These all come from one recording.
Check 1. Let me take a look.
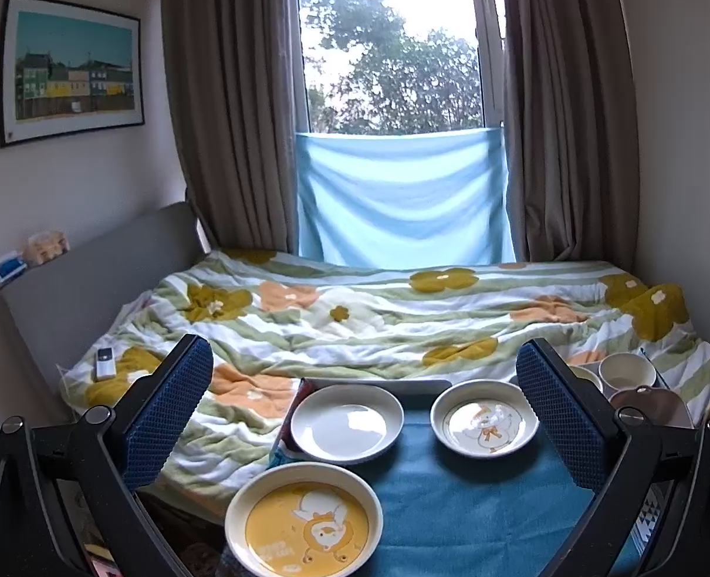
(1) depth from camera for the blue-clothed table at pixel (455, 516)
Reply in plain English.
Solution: 402 millimeters from the camera.
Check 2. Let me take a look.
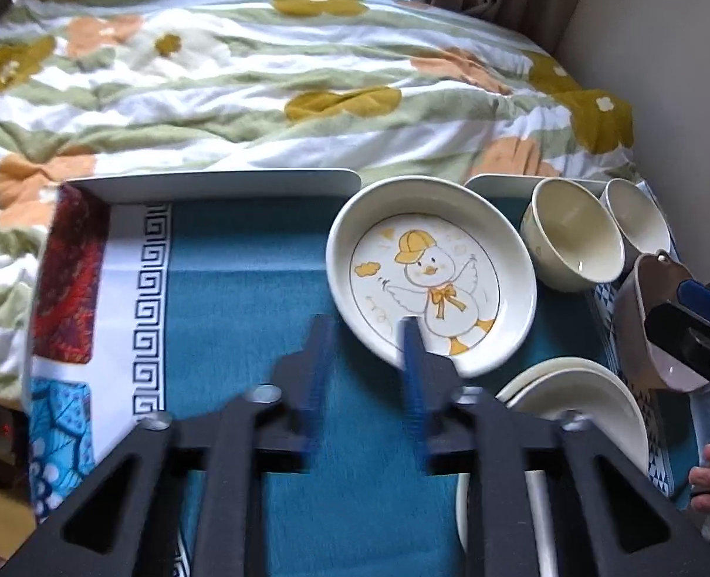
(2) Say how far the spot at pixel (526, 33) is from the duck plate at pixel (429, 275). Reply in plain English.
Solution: Just about 1389 millimeters.
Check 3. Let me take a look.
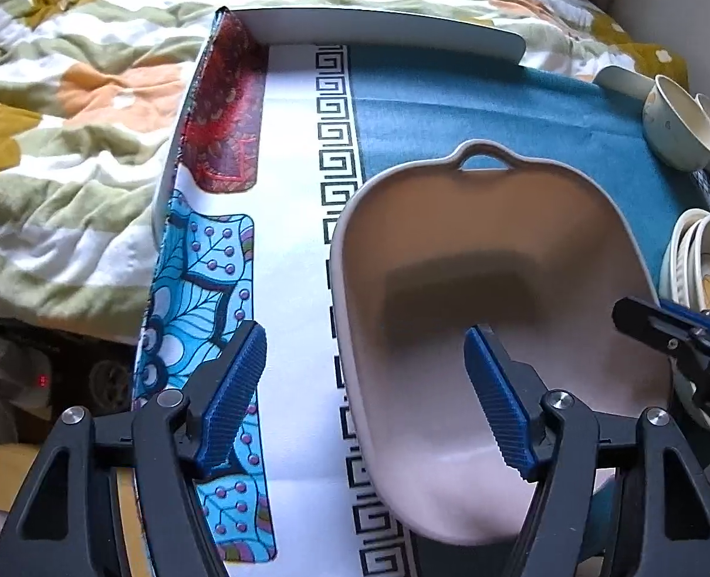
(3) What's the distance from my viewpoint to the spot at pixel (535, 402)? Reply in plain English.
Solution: That's 79 millimeters.
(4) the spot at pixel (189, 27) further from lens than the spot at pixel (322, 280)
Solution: yes
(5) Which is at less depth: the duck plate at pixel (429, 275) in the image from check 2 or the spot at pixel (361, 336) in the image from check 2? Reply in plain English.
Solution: the spot at pixel (361, 336) in the image from check 2
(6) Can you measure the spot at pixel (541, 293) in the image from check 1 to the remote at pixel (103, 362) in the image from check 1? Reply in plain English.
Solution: Looks like 1433 millimeters.
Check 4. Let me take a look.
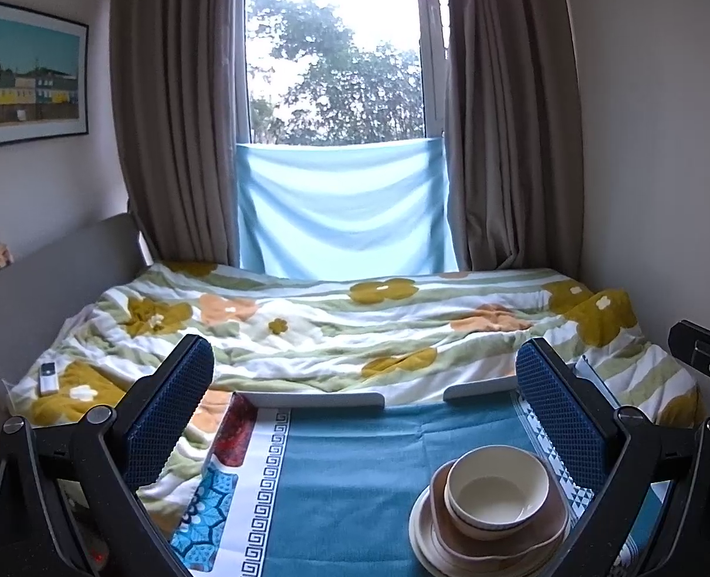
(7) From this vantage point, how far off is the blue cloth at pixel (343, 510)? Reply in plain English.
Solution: Looks like 434 millimeters.
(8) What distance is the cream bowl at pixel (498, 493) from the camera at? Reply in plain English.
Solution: Maybe 370 millimeters.
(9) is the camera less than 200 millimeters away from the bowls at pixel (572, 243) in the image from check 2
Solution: no
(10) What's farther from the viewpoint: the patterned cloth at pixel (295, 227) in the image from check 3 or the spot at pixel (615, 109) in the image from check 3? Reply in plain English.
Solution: Looks like the spot at pixel (615, 109) in the image from check 3.
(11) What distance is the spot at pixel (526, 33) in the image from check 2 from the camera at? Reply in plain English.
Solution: About 1056 millimeters from the camera.
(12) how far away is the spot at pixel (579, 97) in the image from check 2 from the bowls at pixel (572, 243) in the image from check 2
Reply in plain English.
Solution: Roughly 687 millimeters.
